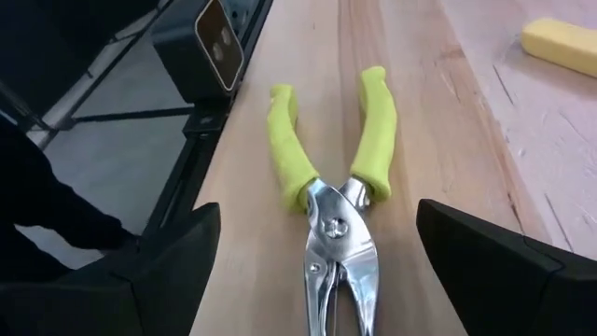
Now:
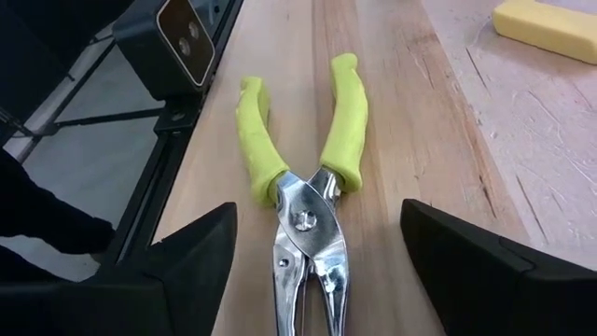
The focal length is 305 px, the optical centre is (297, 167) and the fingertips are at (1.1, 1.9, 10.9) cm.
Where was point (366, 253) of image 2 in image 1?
[396, 261]
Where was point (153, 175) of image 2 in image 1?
[181, 175]
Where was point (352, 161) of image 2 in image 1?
[381, 171]
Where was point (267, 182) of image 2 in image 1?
[298, 189]
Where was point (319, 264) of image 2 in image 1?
[350, 270]
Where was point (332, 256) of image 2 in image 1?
[363, 263]
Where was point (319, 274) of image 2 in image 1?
[350, 280]
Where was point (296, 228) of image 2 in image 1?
[327, 234]
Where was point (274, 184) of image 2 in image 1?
[305, 191]
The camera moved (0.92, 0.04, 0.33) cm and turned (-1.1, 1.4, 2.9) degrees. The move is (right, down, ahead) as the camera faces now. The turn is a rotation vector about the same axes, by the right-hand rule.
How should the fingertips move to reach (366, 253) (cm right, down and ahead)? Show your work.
In image 1: (396, 261)
Lens distortion: small
Without the rotation = (396, 261) rotated by (1.1, -1.4, -2.9) degrees = (392, 249)
Parallax in x = 392 − 366 = 26 px
Pixels from centre = 392 − 297 = 95 px
Depth = (focal length × move right − pixels from centre × move ahead) ÷ parallax = (305 × 0.92 − 95 × 0.33) ÷ 26 = (280.6 − 31.35) ÷ 26 = 249.25 ÷ 26 = 9.6 cm
Right of the camera = (x − centre x) × depth ÷ focal length = (366 − 297) × 9.6 ÷ 305 = 2.2 cm
Down from the camera = (y − centre y) × depth ÷ focal length = (253 − 167) × 9.6 ÷ 305 = 2.7 cm
Offset = (right, down, depth) − fingertips = (2.2, 2.7, 9.6) − (1.1, 1.9, 10.9) = (1.1, 0.8, -1.3) cm
Between the fingers? yes
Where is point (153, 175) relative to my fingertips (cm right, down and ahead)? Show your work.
In image 1: (181, 175)
Lens distortion: small
Without the rotation = (181, 175) rotated by (1.1, -1.4, -2.9) degrees = (173, 175)
Parallax in x = 173 − 153 = 20 px
Pixels from centre = 173 − 297 = -124 px
Depth = (focal length × move right − pixels from centre × move ahead) ÷ parallax = (305 × 0.92 − (-124) × 0.33) ÷ 20 = (280.6 − (-40.92)) ÷ 20 = 321.52 ÷ 20 = 16.1 cm
Right of the camera = (x − centre x) × depth ÷ focal length = (153 − 297) × 16.1 ÷ 305 = -7.6 cm
Down from the camera = (y − centre y) × depth ÷ focal length = (175 − 167) × 16.1 ÷ 305 = 0.4 cm
Offset = (right, down, depth) − fingertips = (-7.6, 0.4, 16.1) − (1.1, 1.9, 10.9) = (-8.7, -1.5, 5.2) cm
Between the fingers? no
